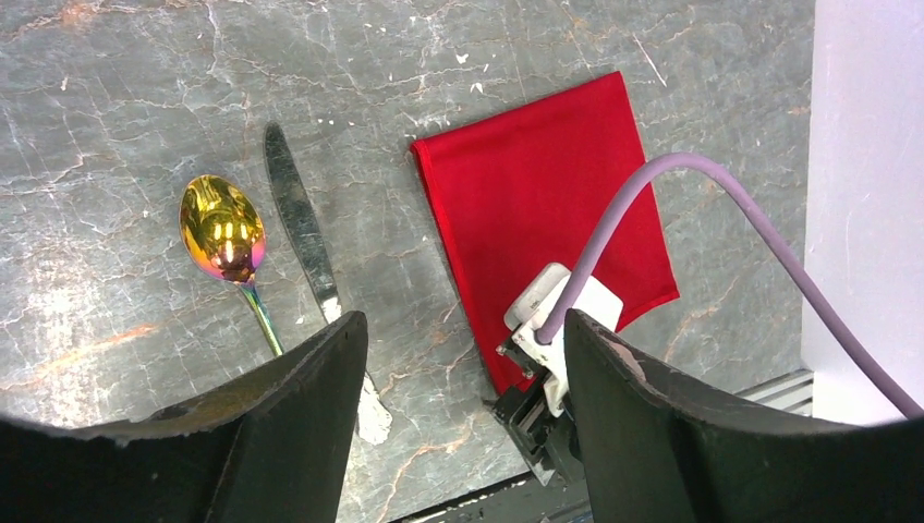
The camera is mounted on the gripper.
Right or left: which way would the dark knife at (293, 204) need to move to be horizontally centred in the frame? -> Right
right or left: to end up in the horizontal centre of the frame, which way does the gold-bowled spoon at (222, 234) move? -> Right
